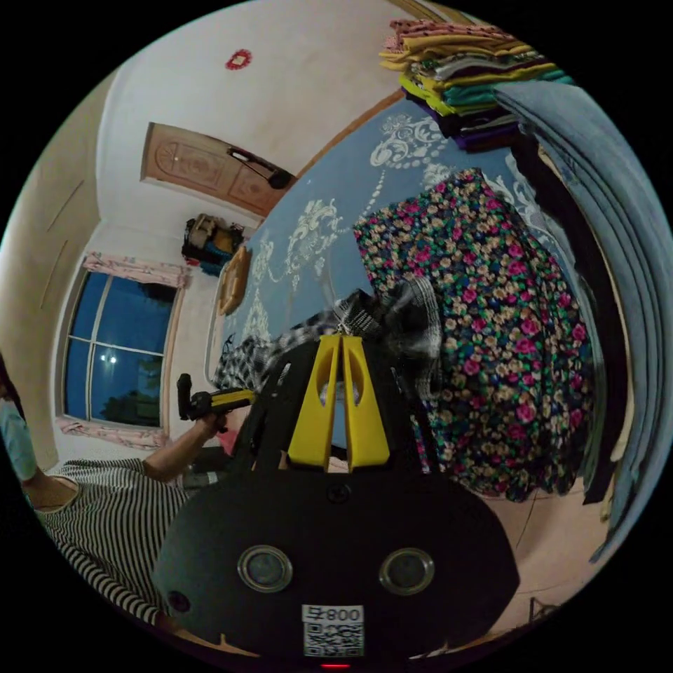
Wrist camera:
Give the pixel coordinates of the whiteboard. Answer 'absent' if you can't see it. absent
